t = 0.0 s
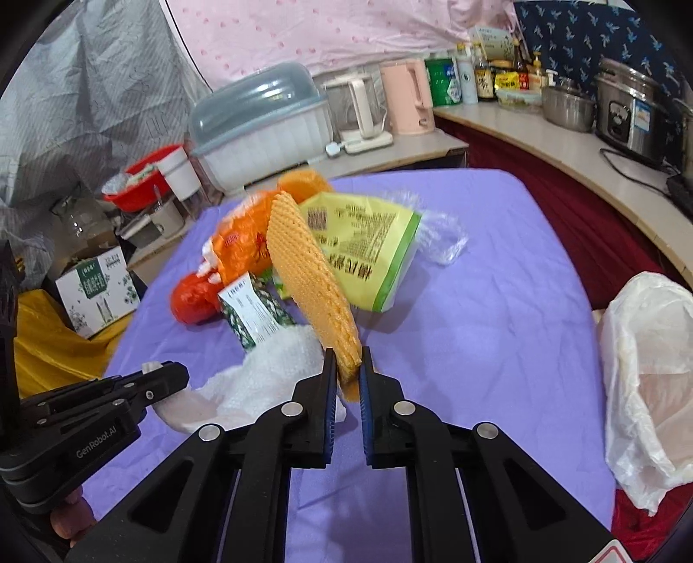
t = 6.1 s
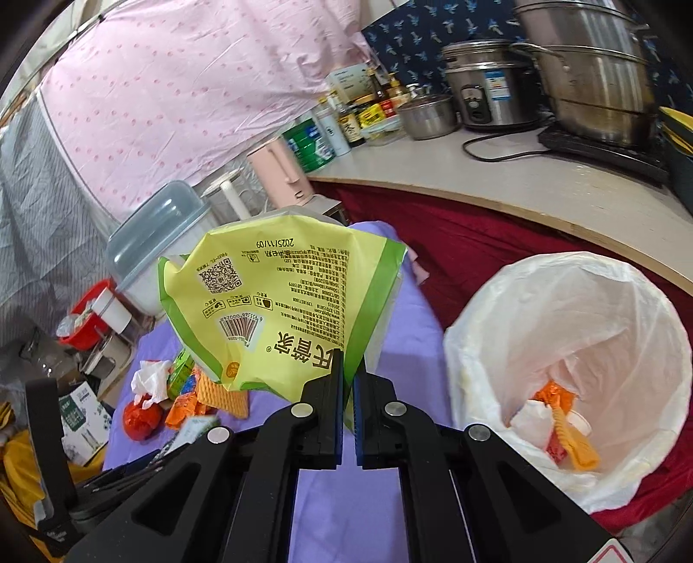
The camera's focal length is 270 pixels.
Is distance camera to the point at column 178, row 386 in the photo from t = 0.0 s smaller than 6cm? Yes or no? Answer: No.
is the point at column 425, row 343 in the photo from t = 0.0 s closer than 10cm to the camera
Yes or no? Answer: No.
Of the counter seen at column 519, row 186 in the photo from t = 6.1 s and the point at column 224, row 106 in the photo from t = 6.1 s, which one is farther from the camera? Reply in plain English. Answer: Probably the point at column 224, row 106 in the photo from t = 6.1 s.
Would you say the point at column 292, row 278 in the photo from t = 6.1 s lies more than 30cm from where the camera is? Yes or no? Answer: No.
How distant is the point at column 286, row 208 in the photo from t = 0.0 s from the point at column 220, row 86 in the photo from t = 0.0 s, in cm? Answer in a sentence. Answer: It's about 82.0cm.
